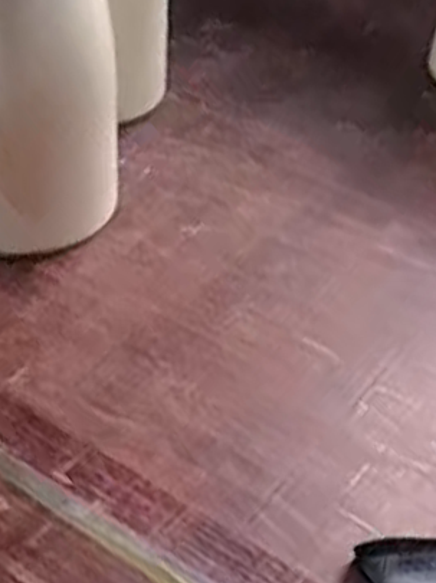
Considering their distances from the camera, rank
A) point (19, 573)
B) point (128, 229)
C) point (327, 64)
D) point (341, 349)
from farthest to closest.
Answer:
point (327, 64)
point (128, 229)
point (341, 349)
point (19, 573)

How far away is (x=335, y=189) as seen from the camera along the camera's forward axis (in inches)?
28.95

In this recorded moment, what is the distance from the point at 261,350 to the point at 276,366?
0.052 feet

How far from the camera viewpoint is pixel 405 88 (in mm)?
871

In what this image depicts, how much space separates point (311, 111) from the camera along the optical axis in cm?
82.8

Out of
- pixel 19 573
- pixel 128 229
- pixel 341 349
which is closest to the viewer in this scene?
pixel 19 573

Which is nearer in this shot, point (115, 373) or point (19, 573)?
point (19, 573)

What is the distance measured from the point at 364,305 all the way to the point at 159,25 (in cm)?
26.4

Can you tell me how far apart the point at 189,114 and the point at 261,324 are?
0.242 metres

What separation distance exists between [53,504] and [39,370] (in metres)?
0.096

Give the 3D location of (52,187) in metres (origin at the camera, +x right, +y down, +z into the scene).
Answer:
(-0.108, -0.068, 0.667)

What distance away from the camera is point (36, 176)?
25.65 inches

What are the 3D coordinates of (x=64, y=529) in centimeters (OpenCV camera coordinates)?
(-7.6, 11.8, 50.1)

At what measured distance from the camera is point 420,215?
72.5 cm

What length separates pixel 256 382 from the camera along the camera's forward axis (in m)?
0.591

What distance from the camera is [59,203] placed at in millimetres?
678

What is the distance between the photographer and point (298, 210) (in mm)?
710

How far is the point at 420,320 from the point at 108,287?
0.196 metres

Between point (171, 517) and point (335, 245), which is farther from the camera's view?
point (335, 245)

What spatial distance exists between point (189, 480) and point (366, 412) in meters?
0.114

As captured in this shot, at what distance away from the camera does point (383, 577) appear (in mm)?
486

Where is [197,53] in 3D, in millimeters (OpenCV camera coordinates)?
(-18, -201, 880)

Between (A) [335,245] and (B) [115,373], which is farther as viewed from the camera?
(A) [335,245]
